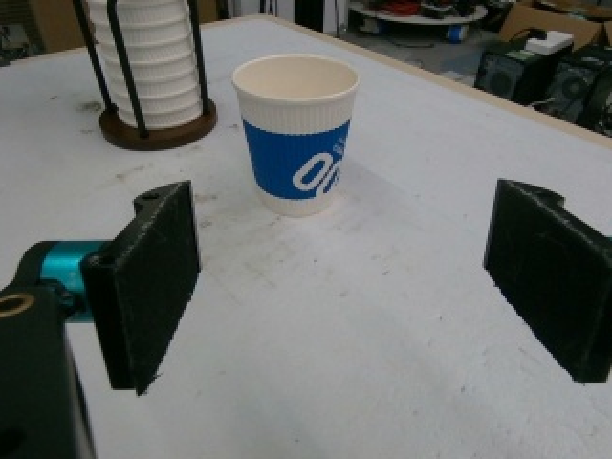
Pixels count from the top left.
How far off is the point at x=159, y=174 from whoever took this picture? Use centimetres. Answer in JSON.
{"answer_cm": 33.6}
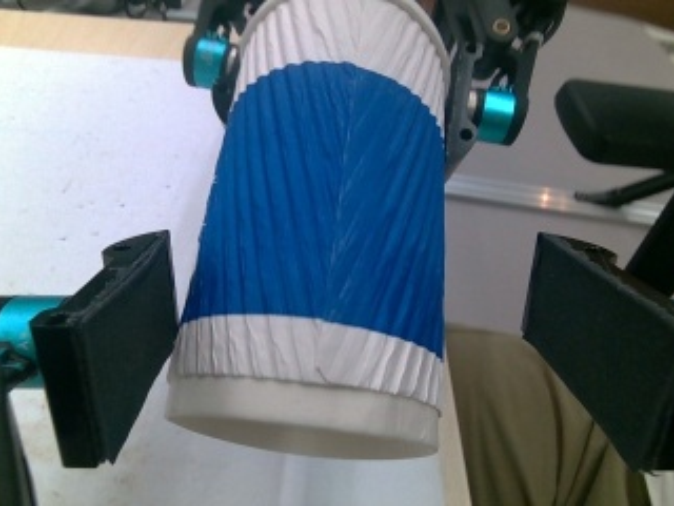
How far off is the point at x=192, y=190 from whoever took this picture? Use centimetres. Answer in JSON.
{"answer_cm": 31.4}
